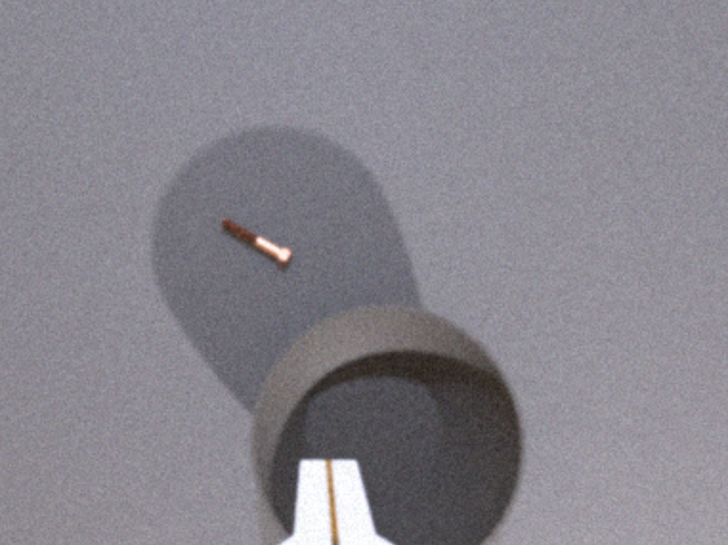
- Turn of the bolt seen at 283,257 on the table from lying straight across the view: 29 degrees
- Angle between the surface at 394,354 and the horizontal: 53 degrees
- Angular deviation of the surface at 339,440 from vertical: 90 degrees
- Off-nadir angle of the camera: 12 degrees
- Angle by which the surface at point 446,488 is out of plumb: 33 degrees
